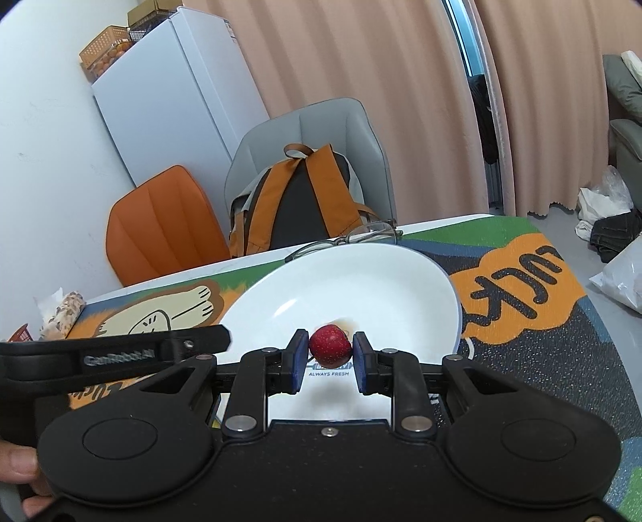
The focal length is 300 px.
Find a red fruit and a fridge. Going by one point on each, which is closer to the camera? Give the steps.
Red fruit: at (331, 347), depth: about 12.0 cm
Fridge: at (179, 100), depth: about 84.1 cm
Comparison: 12.0 < 84.1
Answer: red fruit
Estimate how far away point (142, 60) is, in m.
0.734
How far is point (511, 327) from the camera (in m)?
0.198
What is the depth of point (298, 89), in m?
1.200
